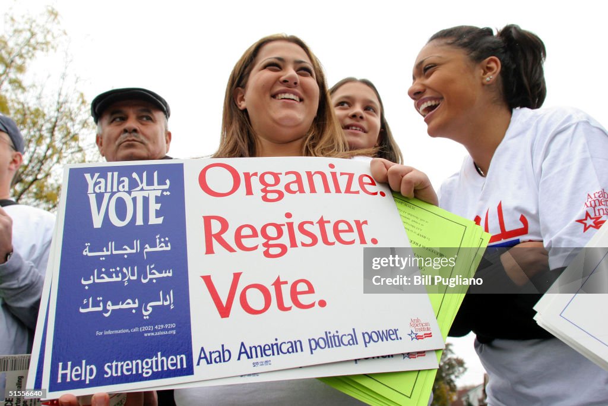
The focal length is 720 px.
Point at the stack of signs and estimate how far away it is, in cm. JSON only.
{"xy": [219, 273], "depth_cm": 103.0}
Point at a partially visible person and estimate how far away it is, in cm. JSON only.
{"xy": [364, 118], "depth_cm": 195.4}
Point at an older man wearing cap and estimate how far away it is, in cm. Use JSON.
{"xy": [131, 125], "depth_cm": 175.3}
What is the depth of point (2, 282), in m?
1.251
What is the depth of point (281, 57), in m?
1.357
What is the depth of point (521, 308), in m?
1.191
